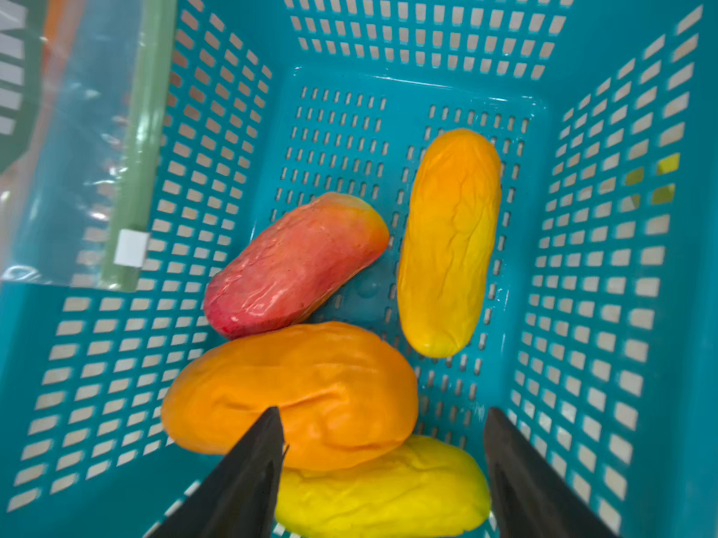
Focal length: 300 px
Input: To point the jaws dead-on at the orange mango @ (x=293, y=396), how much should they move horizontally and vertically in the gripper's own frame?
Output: 44 mm left and 27 mm down
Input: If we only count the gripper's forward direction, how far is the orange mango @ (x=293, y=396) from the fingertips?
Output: 34 mm
